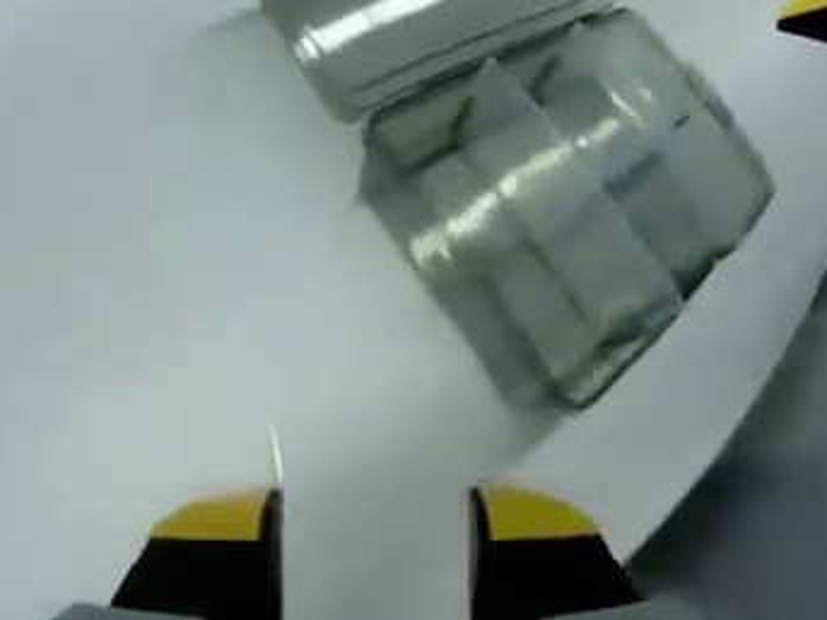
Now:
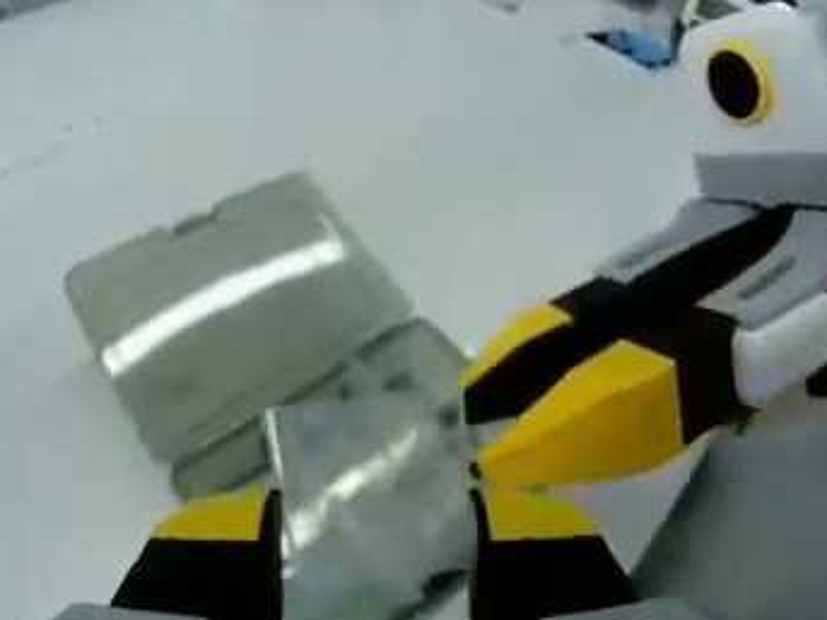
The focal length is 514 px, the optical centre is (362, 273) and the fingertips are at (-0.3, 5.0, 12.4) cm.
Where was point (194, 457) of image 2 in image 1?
[394, 108]
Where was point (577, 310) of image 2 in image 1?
out of view
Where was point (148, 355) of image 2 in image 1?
out of view
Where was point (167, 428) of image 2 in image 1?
[355, 72]
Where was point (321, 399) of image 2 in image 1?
[526, 71]
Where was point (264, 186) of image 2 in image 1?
out of view
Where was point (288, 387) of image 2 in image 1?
[495, 47]
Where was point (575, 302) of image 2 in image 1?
out of view
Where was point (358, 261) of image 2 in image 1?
out of view
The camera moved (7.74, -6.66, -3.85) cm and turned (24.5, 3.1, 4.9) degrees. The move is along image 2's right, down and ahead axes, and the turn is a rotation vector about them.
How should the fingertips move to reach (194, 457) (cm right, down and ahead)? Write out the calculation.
In image 1: (394, 108)
Lens distortion: too large to triangulate
Depth ≈ 21.9 cm
Right of the camera ≈ -7.8 cm
Down from the camera ≈ 8.5 cm
Offset = (right, down, depth) - fingertips = (-7.8, 8.5, 21.9) - (-0.3, 5.0, 12.4) = (-7.5, 3.5, 9.5) cm
Would the fingertips close on that exact spot? no
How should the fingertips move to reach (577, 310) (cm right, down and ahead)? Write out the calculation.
In image 1: out of view, so can't triangulate
Depth ≈ 14.6 cm
Right of the camera ≈ 6.5 cm
Down from the camera ≈ 1.1 cm
Offset = (right, down, depth) - fingertips = (6.5, 1.1, 14.6) - (-0.3, 5.0, 12.4) = (6.8, -3.9, 2.2) cm
Would the fingertips close on that exact spot? no
